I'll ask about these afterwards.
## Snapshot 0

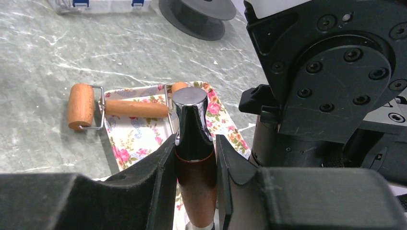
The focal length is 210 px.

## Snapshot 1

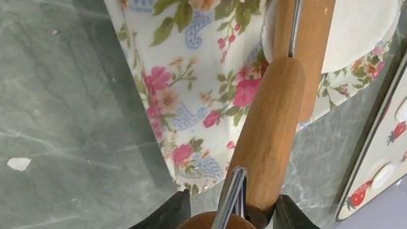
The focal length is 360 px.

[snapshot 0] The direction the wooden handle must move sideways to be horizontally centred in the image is right.
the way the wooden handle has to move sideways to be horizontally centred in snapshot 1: left.
